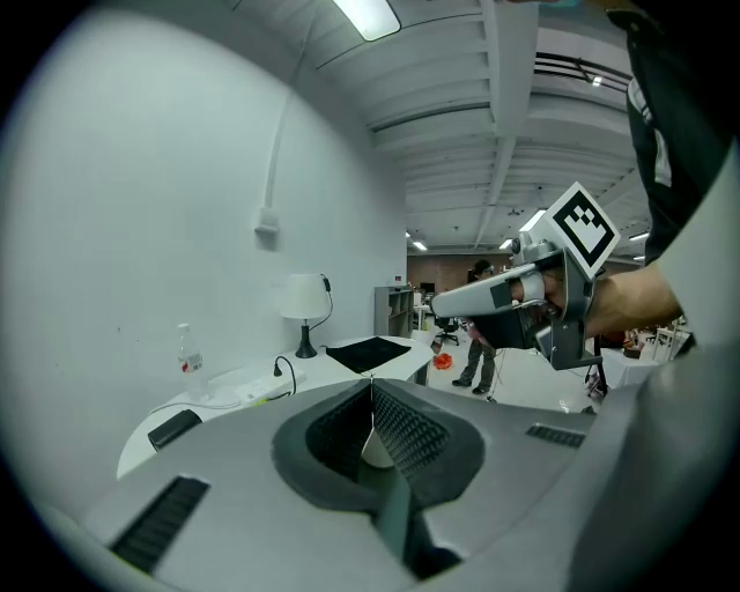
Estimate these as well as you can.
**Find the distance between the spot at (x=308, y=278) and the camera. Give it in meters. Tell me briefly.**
The spot at (x=308, y=278) sits about 0.64 m away.

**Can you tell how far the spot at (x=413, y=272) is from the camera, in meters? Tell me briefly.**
Estimated at 4.90 m.

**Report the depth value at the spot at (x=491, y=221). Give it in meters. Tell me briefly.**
Its depth is about 3.32 m.

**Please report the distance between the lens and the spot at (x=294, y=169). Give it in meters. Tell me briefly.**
Roughly 0.69 m from the viewpoint.

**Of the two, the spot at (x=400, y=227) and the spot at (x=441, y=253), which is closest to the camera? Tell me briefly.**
Should be the spot at (x=400, y=227).

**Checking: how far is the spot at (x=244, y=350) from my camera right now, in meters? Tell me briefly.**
About 0.57 m.

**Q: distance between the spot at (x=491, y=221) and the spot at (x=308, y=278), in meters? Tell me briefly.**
Roughly 4.34 m.

